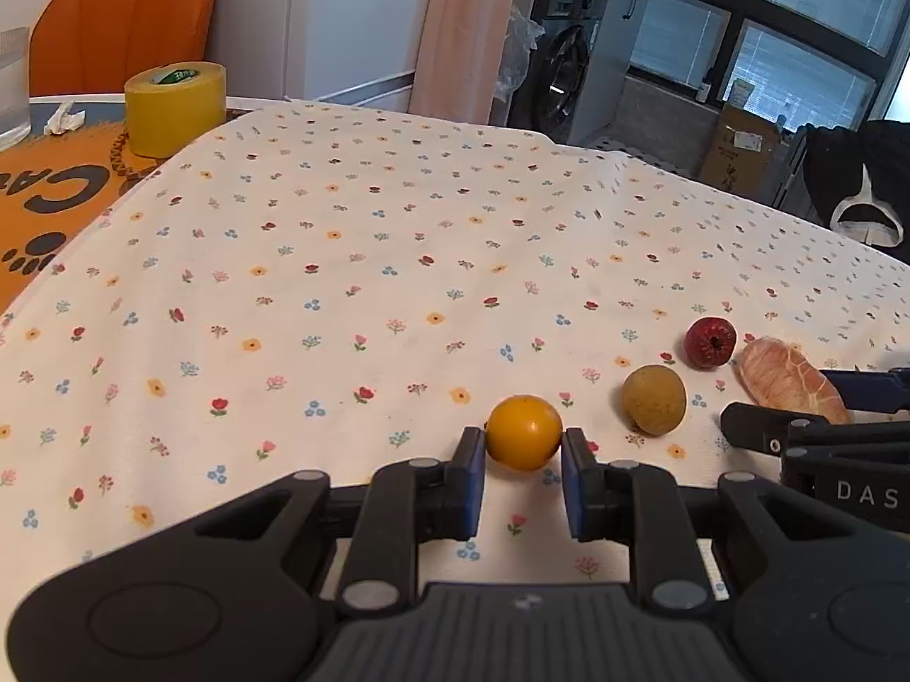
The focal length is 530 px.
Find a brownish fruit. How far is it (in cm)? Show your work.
Position in the image: (655, 400)
Edges: (636, 370), (674, 428)
Apparent size = sqrt((674 - 636)^2 + (428 - 370)^2) = 69 px
Actual size ≈ 2.7 cm
Depth = focal length * actual size / apparent size = 530 * 2.7 / 69 = 20.7 cm
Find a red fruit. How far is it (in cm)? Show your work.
Position in the image: (709, 339)
Edges: (710, 316), (710, 368)
Apparent size = 368 - 316 = 52 px
Actual size ≈ 2.4 cm
Depth = focal length * actual size / apparent size = 530 * 2.4 / 52 = 24.5 cm
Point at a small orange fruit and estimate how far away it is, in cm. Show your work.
Position in the image: (525, 425)
Edges: (507, 465), (540, 398)
Apparent size = sqrt((540 - 507)^2 + (465 - 398)^2) = 75 px
Actual size ≈ 2.2 cm
Depth = focal length * actual size / apparent size = 530 * 2.2 / 75 = 15.5 cm
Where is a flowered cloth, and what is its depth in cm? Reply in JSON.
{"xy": [328, 285], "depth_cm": 22.3}
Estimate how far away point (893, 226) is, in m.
0.94
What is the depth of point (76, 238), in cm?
19.4
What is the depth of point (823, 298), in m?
0.33
